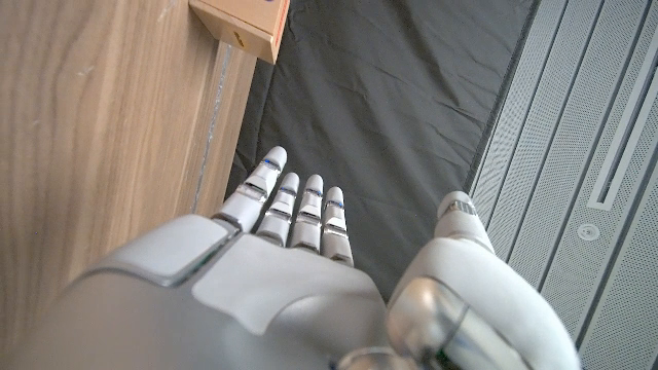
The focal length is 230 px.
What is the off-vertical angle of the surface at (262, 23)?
approximately 5 deg
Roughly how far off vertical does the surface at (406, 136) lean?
approximately 2 deg
